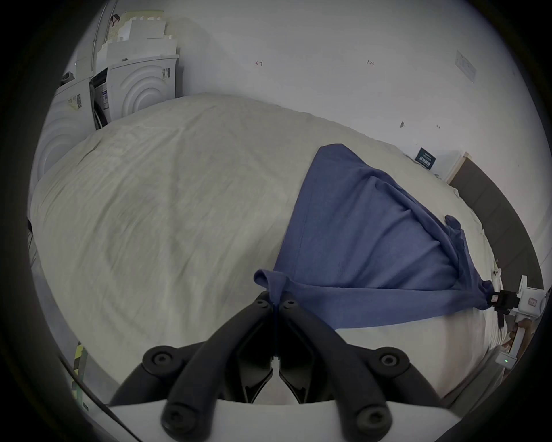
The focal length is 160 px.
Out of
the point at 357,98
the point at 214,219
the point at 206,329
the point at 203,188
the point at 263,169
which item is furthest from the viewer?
the point at 357,98

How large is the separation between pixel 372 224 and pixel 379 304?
0.433 feet

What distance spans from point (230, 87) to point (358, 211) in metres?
1.164

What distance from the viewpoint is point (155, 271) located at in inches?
5.36

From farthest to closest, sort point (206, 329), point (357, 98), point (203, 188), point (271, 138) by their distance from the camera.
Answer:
point (357, 98), point (271, 138), point (203, 188), point (206, 329)

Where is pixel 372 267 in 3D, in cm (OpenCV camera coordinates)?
(12.5, 5.9, 18.4)

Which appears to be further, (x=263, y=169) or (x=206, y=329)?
(x=263, y=169)

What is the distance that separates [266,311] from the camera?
0.268ft

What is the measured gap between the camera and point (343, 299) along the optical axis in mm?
141

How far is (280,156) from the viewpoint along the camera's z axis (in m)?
0.322

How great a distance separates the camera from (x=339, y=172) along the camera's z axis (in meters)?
0.312

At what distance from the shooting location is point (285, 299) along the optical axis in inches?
3.74

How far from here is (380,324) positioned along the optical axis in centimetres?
13.5

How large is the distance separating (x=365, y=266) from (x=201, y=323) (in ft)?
0.645

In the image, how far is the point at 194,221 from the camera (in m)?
0.187

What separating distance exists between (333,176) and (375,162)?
28.7 cm

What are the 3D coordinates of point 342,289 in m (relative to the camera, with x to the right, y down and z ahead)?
(0.067, 0.069, 0.149)

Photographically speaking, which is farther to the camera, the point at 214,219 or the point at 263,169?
the point at 263,169

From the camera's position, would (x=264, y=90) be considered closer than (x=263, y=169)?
No

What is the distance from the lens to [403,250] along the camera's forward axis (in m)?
0.204

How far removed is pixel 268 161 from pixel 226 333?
29.4 centimetres

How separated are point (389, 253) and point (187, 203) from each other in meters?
0.297

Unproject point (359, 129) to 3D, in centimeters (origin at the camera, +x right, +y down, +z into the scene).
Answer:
(53.4, -59.3, 85.0)
